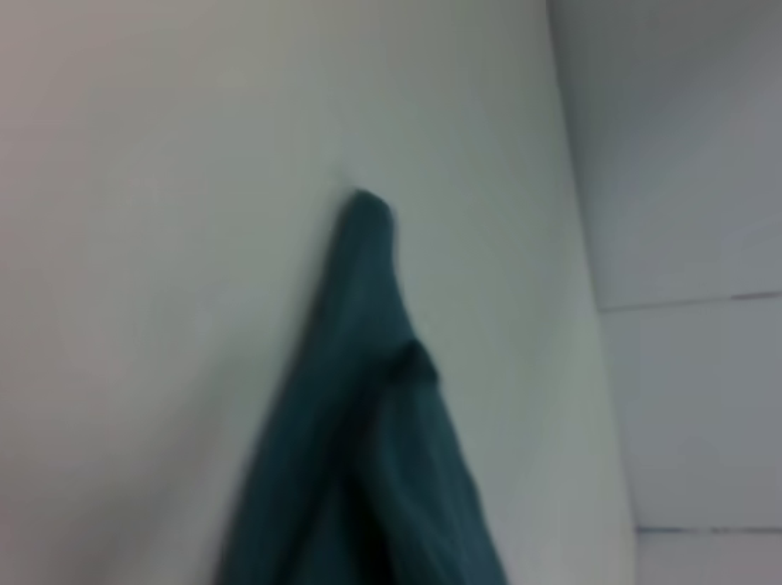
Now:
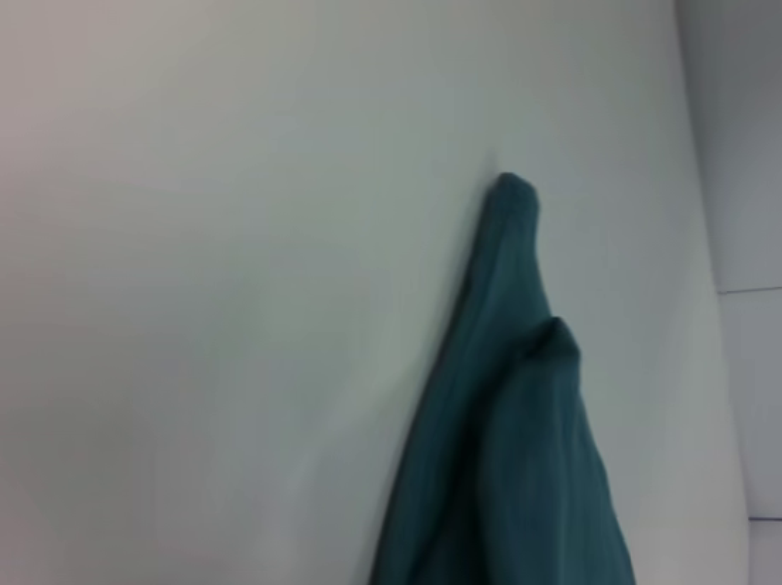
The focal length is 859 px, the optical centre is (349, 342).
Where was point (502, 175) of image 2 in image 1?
[357, 192]
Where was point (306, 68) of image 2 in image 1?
[111, 69]
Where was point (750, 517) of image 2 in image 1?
[637, 531]
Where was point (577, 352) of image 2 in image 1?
[437, 375]
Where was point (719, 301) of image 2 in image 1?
[602, 318]
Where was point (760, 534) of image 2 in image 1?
[648, 546]
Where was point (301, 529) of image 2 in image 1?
[105, 579]
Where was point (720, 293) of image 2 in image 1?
[600, 309]
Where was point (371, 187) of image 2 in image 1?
[198, 200]
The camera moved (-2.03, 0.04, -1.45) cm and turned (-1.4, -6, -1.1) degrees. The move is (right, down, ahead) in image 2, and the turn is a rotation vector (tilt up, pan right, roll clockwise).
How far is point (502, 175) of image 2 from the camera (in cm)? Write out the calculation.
Match in image 1: (357, 192)
Lens distortion: small
Without the rotation = (357, 192) rotated by (1.4, 6, 1.1) degrees = (451, 170)
Parallax in x = 451 − 502 = -51 px
Pixels from centre = 451 − 349 = 102 px
Depth = (focal length × move right − pixels from centre × move ahead) / parallax = (859 × (-2.03) − 102 × (-1.45)) / (-51) = (-1743.77 − (-147.9)) / (-51) = -1595.87 / (-51) = 31.3 cm
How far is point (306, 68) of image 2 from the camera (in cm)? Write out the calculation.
Match in image 1: (111, 69)
Lens distortion: small
Without the rotation = (111, 69) rotated by (1.4, 6, 1.1) degrees = (209, 49)
Parallax in x = 209 − 306 = -97 px
Pixels from centre = 209 − 349 = -140 px
Depth = (focal length × move right − pixels from centre × move ahead) / parallax = (859 × (-2.03) − (-140) × (-1.45)) / (-97) = (-1743.77 − 203) / (-97) = -1946.77 / (-97) = 20.1 cm
